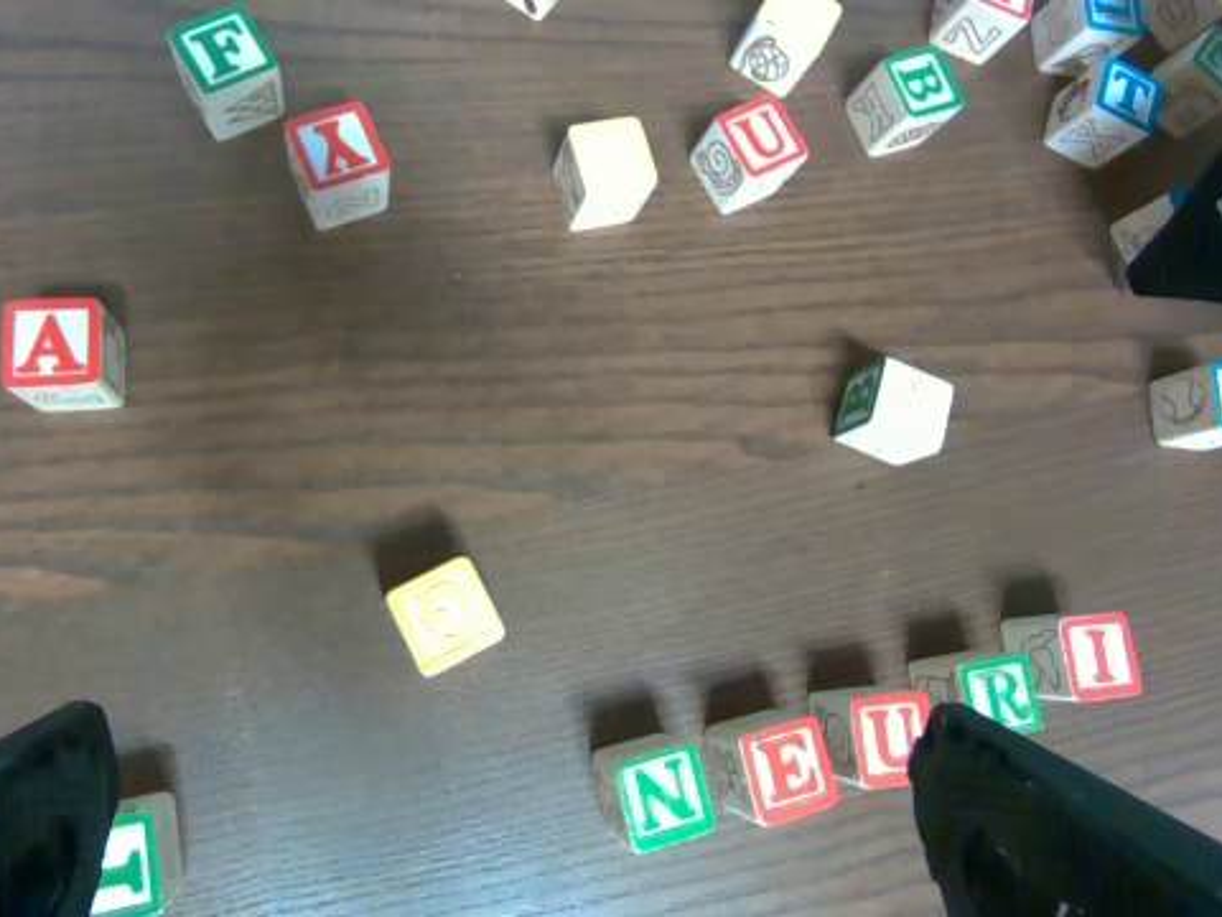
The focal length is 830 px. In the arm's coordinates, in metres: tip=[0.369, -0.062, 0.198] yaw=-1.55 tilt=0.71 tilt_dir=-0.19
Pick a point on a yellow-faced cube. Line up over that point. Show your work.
Yellow-faced cube: at (441, 610)
Where the gripper would land: (398, 690)
Error right in the picture ≈ 0.012 m
Error up in the picture ≈ 0.027 m
Picture right, in the arm's axes = (cos(yaw), sin(yaw)) = (cos(-1.55), sin(-1.55)) = (0.021, -1.000)
Picture up, in the arm's axes = (-sin(yaw), cos(yaw)) = (1.000, 0.021)
Move = error right × picture right + error up × picture up = 0.012 × (0.021, -1.000) + 0.027 × (1.000, 0.021) = (0.027, -0.011) m
Target = tip + move = (0.369, -0.062) + (0.027, -0.011) = (0.396, -0.073) m
Distance to move = √(0.027² + (-0.011)²) = 0.029 m
Lined up before the move (within 0.02 m)? 0.029 ≥ 0.02, so no
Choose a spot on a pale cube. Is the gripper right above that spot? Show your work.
Pale cube: at (899, 398)
Where the gripper would land: (398, 690)
Error right in the picture ≈ 0.183 m
Error up in the picture ≈ 0.109 m
Picture right, in the arm's axes = (cos(yaw), sin(yaw)) = (cos(-1.55), sin(-1.55)) = (0.021, -1.000)
Picture up, in the arm's axes = (-sin(yaw), cos(yaw)) = (1.000, 0.021)
Move = error right × picture right + error up × picture up = 0.183 × (0.021, -1.000) + 0.109 × (1.000, 0.021) = (0.113, -0.181) m
Target = tip + move = (0.369, -0.062) + (0.113, -0.181) = (0.482, -0.243) m
Distance to move = √(0.113² + (-0.181)²) = 0.213 m
Lined up (within 0.02 m)? 0.213 ≥ 0.02, so no
